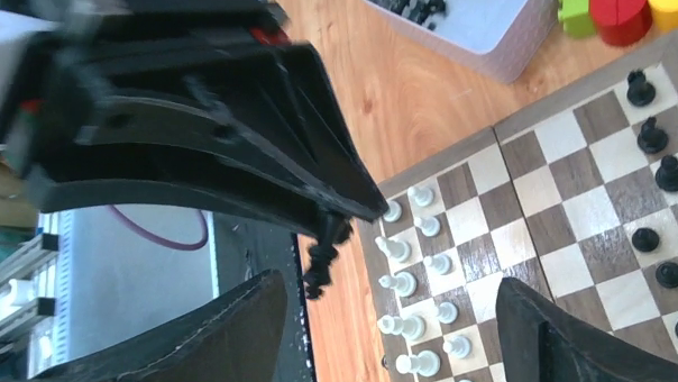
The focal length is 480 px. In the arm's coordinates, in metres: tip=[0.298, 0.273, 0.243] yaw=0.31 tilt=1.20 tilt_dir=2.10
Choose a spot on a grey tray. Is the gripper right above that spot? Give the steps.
Grey tray: at (497, 9)
Where the gripper would land: (558, 320)
Gap right in the picture ~ -0.034 m
Gap up in the picture ~ 0.274 m
Picture right, in the arm's axes = (cos(yaw), sin(yaw)) = (cos(0.31), sin(0.31)) = (0.952, 0.305)
Picture up, in the arm's axes = (-sin(yaw), cos(yaw)) = (-0.305, 0.952)
Move = gap right * picture right + gap up * picture up = -0.034 * (0.952, 0.305) + 0.274 * (-0.305, 0.952) = (-0.116, 0.250) m
New position = tip + move = (0.298, 0.273) + (-0.116, 0.250) = (0.182, 0.523) m
Distance to move = sqrt((-0.116)**2 + 0.250**2) = 0.276 m
Lined up (within 0.02 m)? 0.276 >= 0.02, so no
